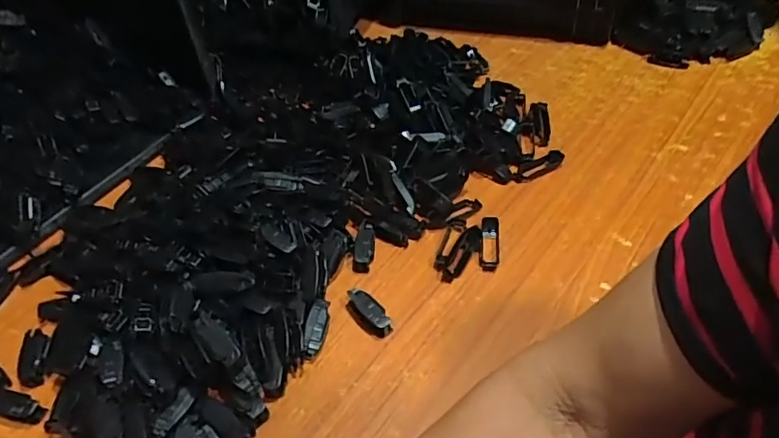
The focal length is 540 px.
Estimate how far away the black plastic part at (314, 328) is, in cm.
44.3
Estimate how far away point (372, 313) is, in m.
0.444
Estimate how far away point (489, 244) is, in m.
0.492
